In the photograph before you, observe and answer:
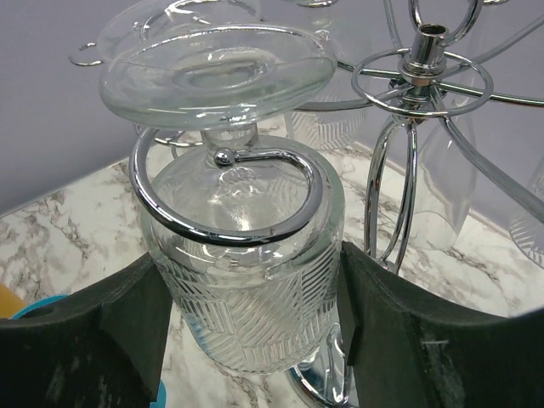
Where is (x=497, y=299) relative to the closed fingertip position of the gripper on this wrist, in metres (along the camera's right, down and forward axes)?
(0.282, 0.096, 0.258)

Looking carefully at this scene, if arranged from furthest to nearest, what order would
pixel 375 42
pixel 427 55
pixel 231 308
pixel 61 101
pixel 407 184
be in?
pixel 61 101 > pixel 375 42 > pixel 407 184 > pixel 427 55 > pixel 231 308

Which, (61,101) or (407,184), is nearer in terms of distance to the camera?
(407,184)

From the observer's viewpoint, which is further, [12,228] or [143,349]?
[12,228]

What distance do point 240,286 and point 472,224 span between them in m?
0.494

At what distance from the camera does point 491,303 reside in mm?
404

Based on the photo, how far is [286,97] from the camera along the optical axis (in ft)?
0.287

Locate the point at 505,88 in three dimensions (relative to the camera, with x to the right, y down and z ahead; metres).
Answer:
(0.281, -0.143, 0.401)

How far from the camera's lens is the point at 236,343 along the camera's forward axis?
4.63 inches

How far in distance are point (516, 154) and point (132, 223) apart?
556 mm

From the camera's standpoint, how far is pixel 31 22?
0.484m

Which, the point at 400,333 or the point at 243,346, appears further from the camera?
the point at 243,346

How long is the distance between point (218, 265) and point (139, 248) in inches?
17.27

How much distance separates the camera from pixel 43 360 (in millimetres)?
61

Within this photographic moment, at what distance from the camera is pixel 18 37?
48.5 centimetres

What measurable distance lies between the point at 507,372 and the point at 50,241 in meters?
0.600

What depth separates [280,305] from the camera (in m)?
0.104

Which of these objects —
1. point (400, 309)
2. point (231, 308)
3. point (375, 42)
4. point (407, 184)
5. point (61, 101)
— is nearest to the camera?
point (400, 309)

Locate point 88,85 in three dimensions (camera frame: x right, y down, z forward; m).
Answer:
(-0.324, -0.211, 0.575)

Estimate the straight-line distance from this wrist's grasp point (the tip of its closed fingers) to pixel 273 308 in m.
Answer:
0.046

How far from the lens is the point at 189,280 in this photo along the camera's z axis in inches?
3.94

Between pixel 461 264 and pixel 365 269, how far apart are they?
0.405 meters

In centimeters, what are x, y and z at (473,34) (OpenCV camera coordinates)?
(24.1, -20.8, 39.9)

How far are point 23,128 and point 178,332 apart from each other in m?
0.439

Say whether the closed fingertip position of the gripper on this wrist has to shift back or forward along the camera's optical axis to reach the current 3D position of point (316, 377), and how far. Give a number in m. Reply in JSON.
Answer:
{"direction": "forward", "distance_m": 0.197}

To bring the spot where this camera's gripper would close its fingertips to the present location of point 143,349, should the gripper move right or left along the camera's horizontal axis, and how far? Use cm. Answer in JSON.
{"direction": "left", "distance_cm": 3.6}

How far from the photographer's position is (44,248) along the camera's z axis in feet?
1.647
